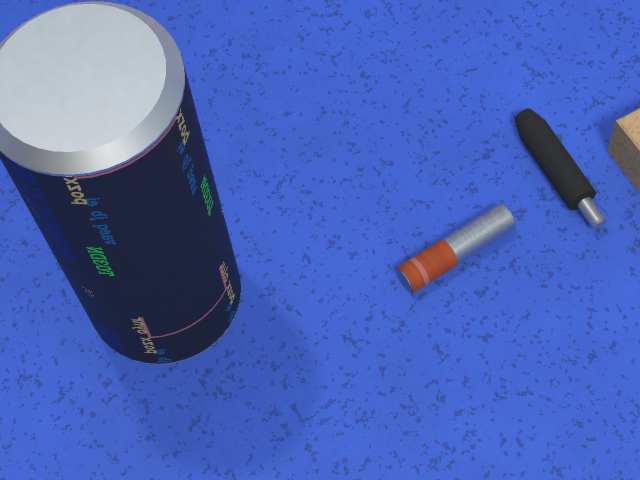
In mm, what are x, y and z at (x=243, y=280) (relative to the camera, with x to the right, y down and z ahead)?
(-27, 14, 428)

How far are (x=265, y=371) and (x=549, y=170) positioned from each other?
122mm

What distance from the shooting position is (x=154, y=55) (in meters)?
0.31

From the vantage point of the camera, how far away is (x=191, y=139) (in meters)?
0.32

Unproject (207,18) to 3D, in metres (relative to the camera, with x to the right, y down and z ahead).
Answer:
(-0.044, -0.087, 0.481)

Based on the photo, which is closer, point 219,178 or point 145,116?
point 145,116

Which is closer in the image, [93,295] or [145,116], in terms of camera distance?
[145,116]

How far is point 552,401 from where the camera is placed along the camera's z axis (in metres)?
0.40

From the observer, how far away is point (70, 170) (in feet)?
0.98

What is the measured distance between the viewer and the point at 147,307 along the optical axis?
0.37 m

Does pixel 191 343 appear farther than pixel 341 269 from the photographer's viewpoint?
No

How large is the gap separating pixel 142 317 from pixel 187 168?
0.224ft

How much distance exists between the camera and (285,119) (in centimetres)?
45.7

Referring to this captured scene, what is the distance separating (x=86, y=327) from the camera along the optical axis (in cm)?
42.3

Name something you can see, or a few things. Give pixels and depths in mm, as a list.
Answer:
- battery (455, 248): 417 mm
- can (119, 177): 304 mm

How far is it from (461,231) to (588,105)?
7.6cm

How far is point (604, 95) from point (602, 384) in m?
0.11

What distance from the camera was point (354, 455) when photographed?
0.40 meters
